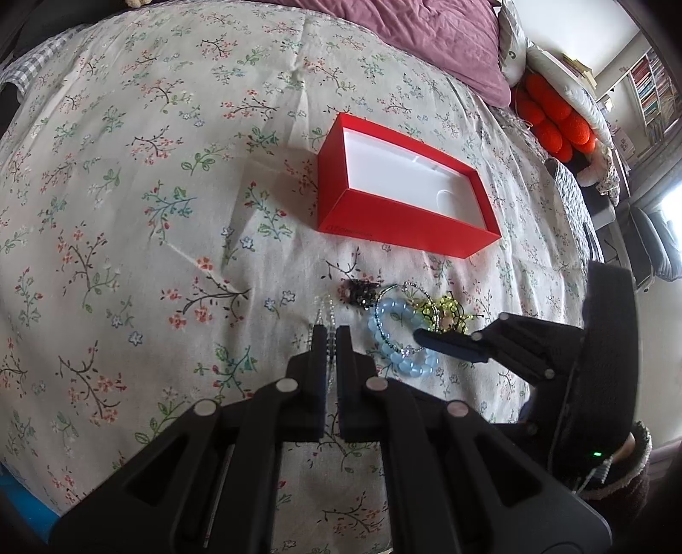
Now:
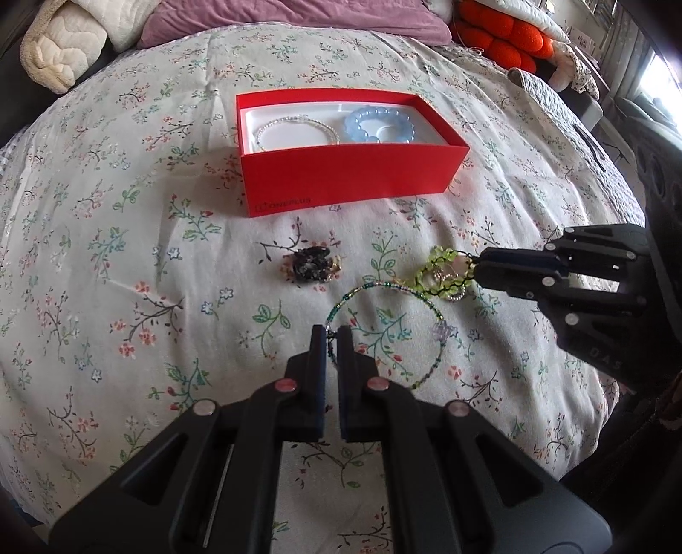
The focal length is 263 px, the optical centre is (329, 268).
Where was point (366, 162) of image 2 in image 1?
[427, 226]
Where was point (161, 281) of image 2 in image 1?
[228, 265]
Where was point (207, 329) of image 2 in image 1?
[267, 323]
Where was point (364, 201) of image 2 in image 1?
[408, 249]
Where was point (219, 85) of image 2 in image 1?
[306, 77]
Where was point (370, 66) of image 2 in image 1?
[437, 114]
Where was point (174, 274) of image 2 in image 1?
[244, 264]
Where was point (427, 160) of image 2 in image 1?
[467, 237]
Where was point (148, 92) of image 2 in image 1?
[234, 51]
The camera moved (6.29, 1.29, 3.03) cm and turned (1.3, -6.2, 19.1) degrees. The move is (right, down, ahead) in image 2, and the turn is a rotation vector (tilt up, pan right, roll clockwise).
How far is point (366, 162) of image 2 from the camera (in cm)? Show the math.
In image 1: (427, 226)
Lens distortion: small
With the camera's turn undone = (427, 226) rotated by (-1.3, 6.2, -19.1) degrees = (440, 195)
Disparity in x = 440 − 366 = 74 px
Pixels from centre = 440 − 329 = 111 px
Depth = (focal length × move right − pixels from centre × move ahead) / disparity = (263 × 6.29 − 111 × 3.03) / 74 = (1654.27 − 336.33) / 74 = 1317.94 / 74 = 17.8 cm
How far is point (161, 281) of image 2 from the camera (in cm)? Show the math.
In image 1: (228, 265)
Lens distortion: too large to triangulate
Estimated depth ≈ 14.6 cm
